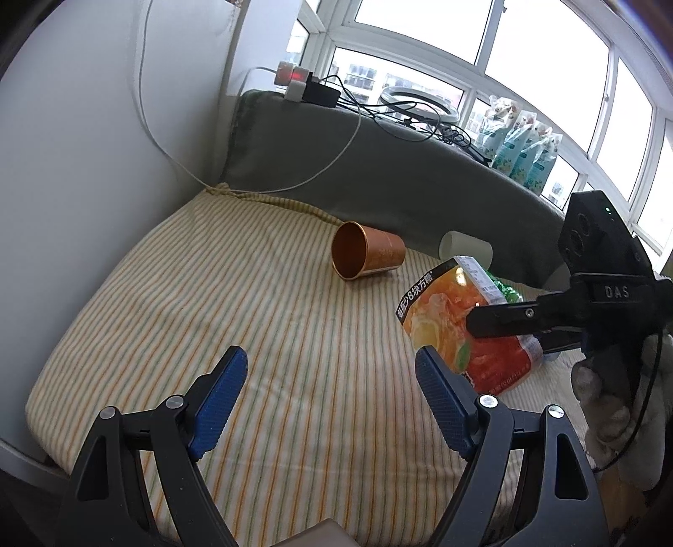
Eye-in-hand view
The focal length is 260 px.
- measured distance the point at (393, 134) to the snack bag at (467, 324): 37.2 centimetres
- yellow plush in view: no
